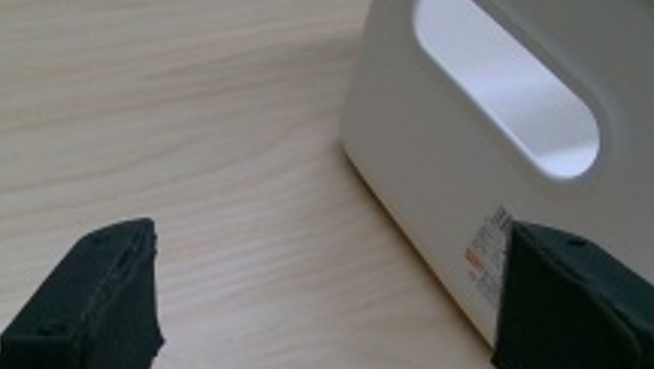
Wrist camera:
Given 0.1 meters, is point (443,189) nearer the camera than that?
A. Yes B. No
B. No
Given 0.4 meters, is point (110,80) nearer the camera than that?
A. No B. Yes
B. Yes
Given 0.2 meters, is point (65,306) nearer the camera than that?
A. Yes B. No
A. Yes
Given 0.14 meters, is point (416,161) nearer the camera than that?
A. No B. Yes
A. No
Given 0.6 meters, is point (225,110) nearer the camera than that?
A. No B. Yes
B. Yes
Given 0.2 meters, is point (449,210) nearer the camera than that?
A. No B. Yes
A. No
